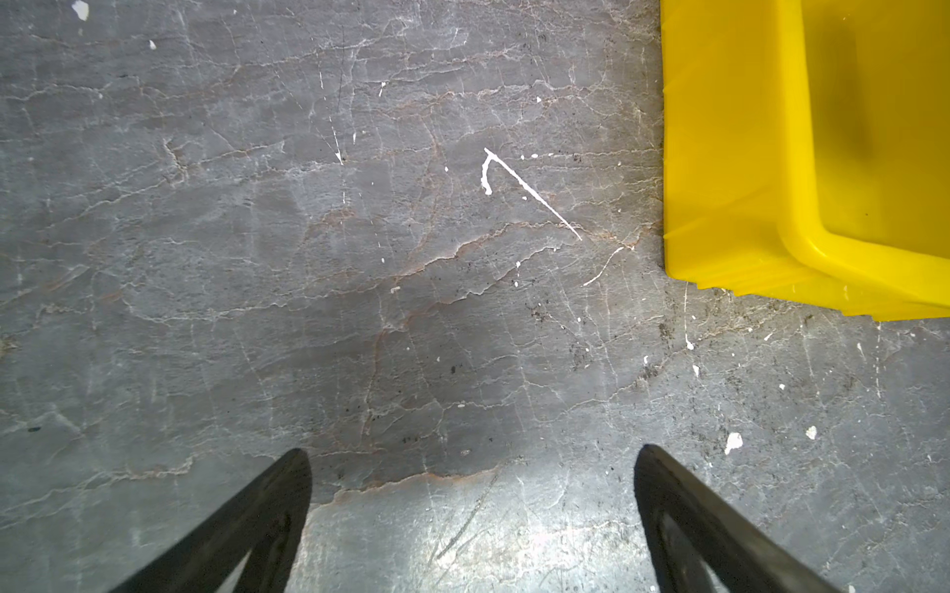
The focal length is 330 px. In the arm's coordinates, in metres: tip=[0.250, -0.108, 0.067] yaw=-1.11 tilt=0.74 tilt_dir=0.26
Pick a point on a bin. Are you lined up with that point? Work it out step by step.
Bin: at (729, 153)
Where the gripper would land if lowered vertically: (448, 442)
Offset right in the picture: about 0.122 m
Offset up in the picture: about 0.117 m
Picture right, in the arm's axes = (cos(yaw), sin(yaw)) = (cos(-1.11), sin(-1.11)) = (0.445, -0.896)
Picture up, in the arm's axes = (-sin(yaw), cos(yaw)) = (0.896, 0.445)
Move = offset right * picture right + offset up * picture up = 0.122 * (0.445, -0.896) + 0.117 * (0.896, 0.445) = (0.159, -0.057) m
Goal = tip + move = (0.250, -0.108) + (0.159, -0.057) = (0.409, -0.165) m
Length of the move = sqrt(0.159^2 + (-0.057)^2) = 0.169 m
Lined up (within 0.02 m)? 0.169 >= 0.02, so no
